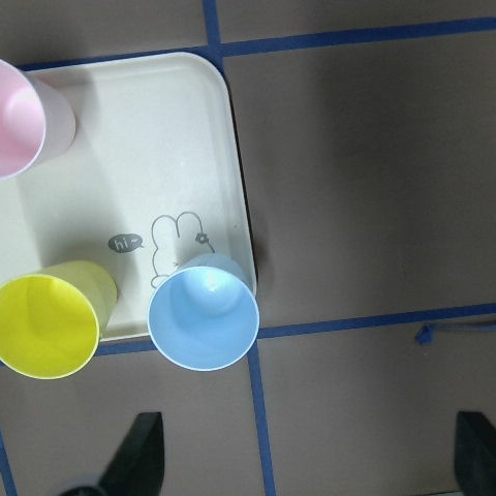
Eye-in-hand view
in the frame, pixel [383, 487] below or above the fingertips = below
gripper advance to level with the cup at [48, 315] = 21.6 centimetres
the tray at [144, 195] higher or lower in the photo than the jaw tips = higher
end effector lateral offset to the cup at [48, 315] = 19.4 centimetres to the left
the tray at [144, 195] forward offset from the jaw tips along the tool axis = 23.9 centimetres
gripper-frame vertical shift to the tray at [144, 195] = 7.5 centimetres up
